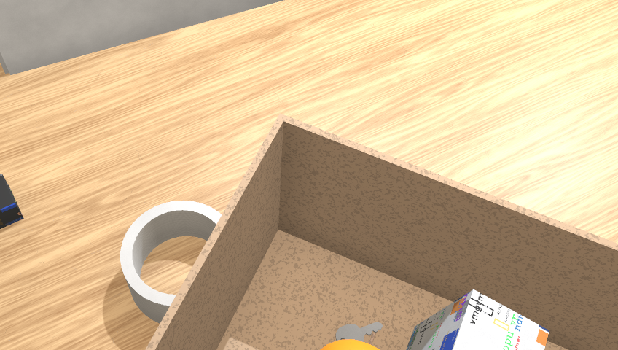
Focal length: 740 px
In this image, is the key at pixel 356,331 over 30 cm away from the camera? Return a boolean. -> true
In this image, is the point at 83,224 over 30 cm away from the camera? Return a boolean. -> true
In this image, is the point at 236,264 over 90 cm away from the camera? Return a boolean. -> false
In this image, is the point at 275,2 over 200 cm away from the camera? Return a boolean. -> false
In this image, is the point at 594,307 over 80 cm away from the camera? Return a boolean. -> false
In this image, is the point at 21,90 over 30 cm away from the camera? Return a boolean. -> true
Work out how far the point at 383,193 is from the camera's viewpoint. [cm] Digits only. -> 55.0
